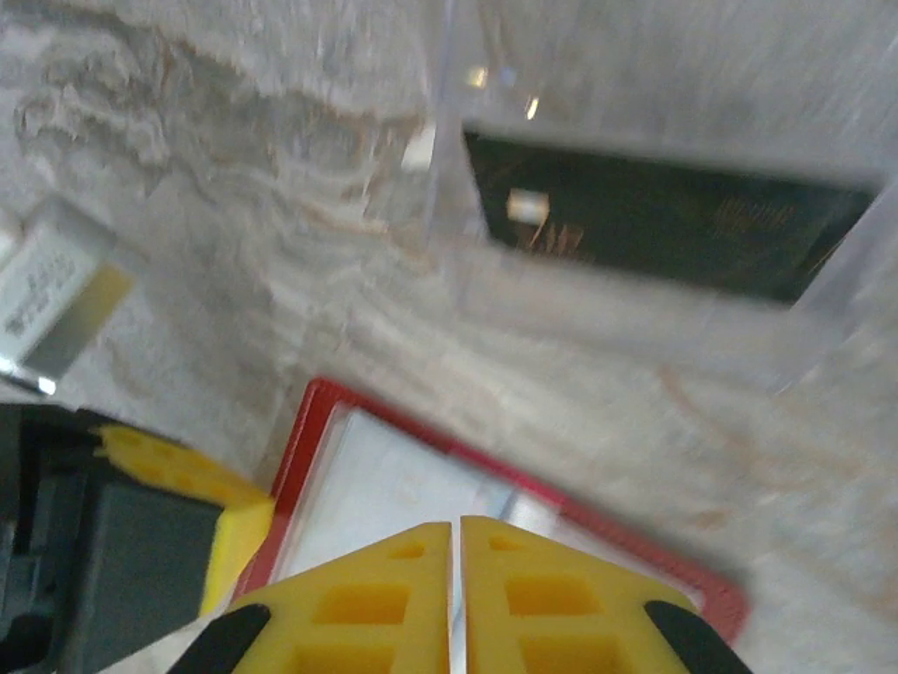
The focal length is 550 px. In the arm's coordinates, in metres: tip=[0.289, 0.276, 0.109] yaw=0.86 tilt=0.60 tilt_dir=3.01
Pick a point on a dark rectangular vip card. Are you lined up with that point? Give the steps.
Dark rectangular vip card: at (643, 197)
Going straight down, the gripper lands at: (556, 457)
Offset right in the image: about 0.031 m
Offset up in the image: about 0.070 m
Image right, in the arm's axes = (cos(yaw), sin(yaw)) = (cos(0.86), sin(0.86)) = (0.652, 0.758)
Image up, in the arm's axes = (-sin(yaw), cos(yaw)) = (-0.758, 0.652)
Move = offset right * image right + offset up * image up = 0.031 * (0.652, 0.758) + 0.070 * (-0.758, 0.652) = (-0.033, 0.069) m
Goal = tip + move = (0.289, 0.276) + (-0.033, 0.069) = (0.256, 0.345) m
Distance to move = sqrt((-0.033)^2 + 0.069^2) = 0.076 m
Lined up (within 0.02 m)? 0.076 >= 0.02, so no
